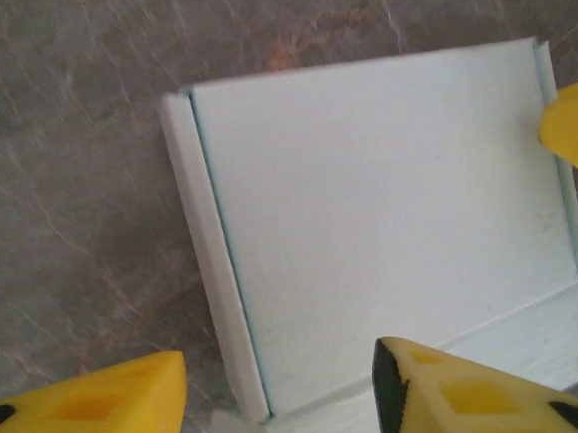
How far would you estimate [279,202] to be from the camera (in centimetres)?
12.1

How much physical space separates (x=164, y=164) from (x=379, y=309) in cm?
9.4

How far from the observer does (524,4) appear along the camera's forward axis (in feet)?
0.709

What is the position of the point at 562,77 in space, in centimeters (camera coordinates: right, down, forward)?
(15.4, -7.8, 22.7)

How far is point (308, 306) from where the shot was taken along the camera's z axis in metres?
0.125

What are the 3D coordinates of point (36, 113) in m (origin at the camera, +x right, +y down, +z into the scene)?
(-0.087, -0.036, 0.131)

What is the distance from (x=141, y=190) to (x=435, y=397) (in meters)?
0.118

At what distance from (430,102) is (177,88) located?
3.69 inches

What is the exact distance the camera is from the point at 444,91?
144mm

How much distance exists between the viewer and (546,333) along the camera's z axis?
0.529 feet

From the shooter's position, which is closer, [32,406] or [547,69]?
[32,406]

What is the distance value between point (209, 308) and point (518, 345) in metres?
0.121

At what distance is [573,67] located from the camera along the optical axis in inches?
9.06

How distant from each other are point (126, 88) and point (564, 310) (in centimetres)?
19.4

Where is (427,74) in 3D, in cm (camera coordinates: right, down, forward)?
(4.9, -5.1, 14.2)

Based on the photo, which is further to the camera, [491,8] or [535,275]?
[491,8]

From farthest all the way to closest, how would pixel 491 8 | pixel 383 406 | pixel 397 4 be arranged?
pixel 491 8
pixel 397 4
pixel 383 406

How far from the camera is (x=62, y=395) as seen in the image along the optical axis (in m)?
0.069

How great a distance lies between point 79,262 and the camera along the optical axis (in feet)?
0.448

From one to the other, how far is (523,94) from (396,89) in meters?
0.060

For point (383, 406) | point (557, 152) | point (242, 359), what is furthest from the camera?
point (557, 152)

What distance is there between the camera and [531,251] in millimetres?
159
